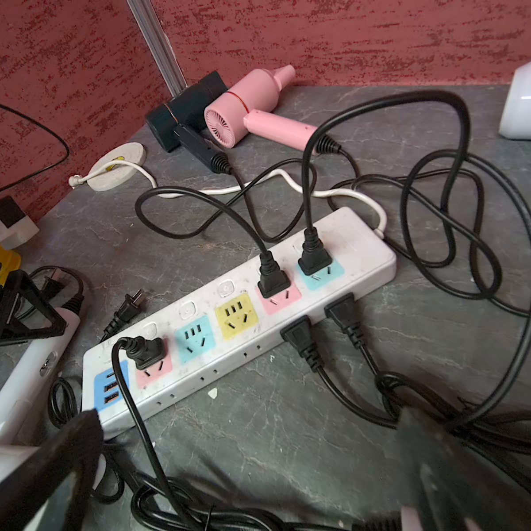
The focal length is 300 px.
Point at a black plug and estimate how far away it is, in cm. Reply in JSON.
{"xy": [297, 330], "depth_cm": 24.7}
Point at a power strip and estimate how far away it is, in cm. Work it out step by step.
Location: (217, 327)
Endpoints: (82, 404), (378, 237)
Size in the image = √((378 − 82)² + (404 − 237)²) = 340 px
True size ≈ 29.7 cm
Depth = focal length × true size / size in the image = 300 × 29.7 / 340 = 26.2 cm
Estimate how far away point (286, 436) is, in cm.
22.7
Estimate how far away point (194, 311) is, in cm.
28.5
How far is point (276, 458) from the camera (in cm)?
22.1
